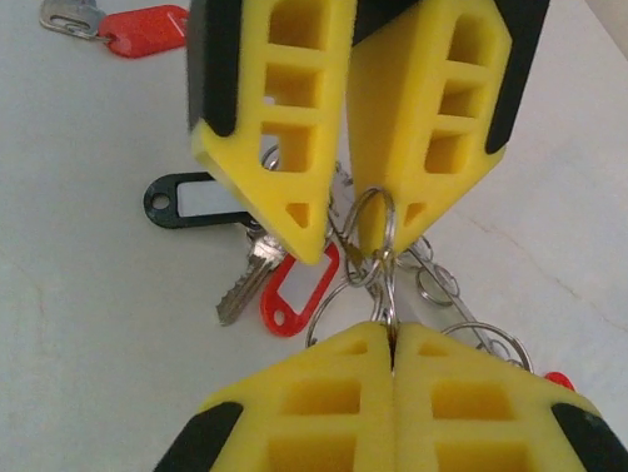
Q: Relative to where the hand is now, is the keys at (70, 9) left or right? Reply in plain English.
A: Easy: left.
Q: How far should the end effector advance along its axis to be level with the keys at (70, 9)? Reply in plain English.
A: Estimated 15.1 centimeters.
